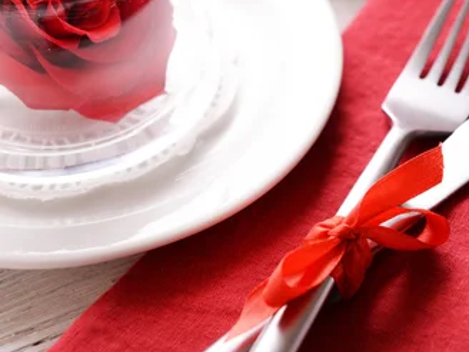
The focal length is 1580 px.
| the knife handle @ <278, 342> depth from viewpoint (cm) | 40.2 |
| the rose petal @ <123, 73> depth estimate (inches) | 18.0 |
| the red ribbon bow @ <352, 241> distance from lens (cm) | 42.3 |
